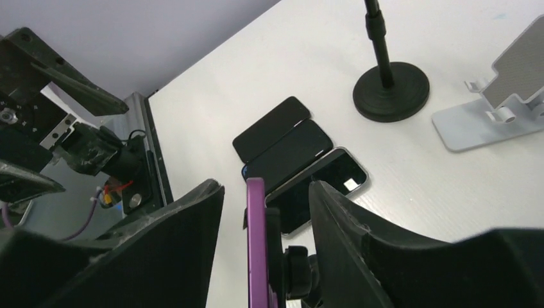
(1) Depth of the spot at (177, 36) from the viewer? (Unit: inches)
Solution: ~29.0 inches
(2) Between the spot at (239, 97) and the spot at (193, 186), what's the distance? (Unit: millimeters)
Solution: ~212 millimeters
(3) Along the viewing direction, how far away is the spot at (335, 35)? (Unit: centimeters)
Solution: ~56.7 centimeters
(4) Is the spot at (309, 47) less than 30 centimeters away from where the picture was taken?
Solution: No
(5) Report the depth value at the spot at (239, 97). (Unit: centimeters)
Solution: ~59.4 centimeters
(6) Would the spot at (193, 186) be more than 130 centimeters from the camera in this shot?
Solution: No
